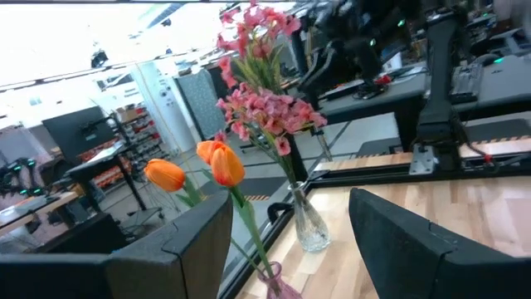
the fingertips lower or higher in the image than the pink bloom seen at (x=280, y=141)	Lower.
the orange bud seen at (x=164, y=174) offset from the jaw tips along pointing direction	176 mm.
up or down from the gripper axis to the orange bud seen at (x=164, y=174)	Down.
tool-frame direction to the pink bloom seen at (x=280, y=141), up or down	Down.
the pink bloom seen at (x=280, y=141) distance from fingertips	326 mm.
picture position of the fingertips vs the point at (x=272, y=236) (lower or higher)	Higher.
